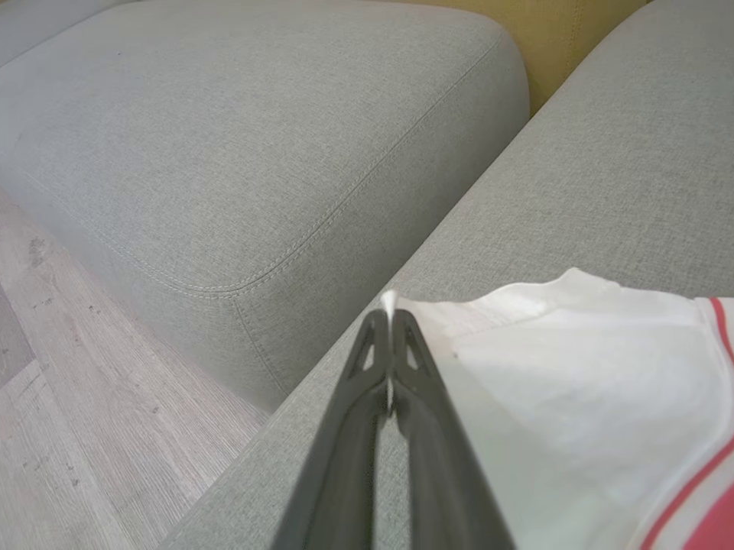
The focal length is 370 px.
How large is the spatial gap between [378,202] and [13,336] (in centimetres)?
94.7

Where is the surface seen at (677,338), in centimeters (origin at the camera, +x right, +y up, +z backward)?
(13.6, -2.8, -15.2)

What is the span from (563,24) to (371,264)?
448 mm

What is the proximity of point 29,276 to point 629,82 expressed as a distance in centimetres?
126.0

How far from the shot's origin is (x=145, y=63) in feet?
1.843

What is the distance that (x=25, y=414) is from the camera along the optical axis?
2.286 ft

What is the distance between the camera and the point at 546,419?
149 mm

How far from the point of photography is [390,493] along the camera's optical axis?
150mm

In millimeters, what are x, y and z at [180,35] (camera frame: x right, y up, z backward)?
(-297, 383, -612)

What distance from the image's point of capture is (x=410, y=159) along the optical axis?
38.2 centimetres

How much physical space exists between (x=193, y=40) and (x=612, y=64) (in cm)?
56.9

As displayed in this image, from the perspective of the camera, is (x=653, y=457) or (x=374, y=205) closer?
(x=653, y=457)

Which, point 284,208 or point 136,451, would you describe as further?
point 136,451

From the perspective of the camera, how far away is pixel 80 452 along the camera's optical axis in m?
0.623

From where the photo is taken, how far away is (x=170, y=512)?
0.525 metres

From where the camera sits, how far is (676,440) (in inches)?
5.25

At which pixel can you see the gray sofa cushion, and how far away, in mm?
(663, 168), 223 mm

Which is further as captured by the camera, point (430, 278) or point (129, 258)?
point (129, 258)
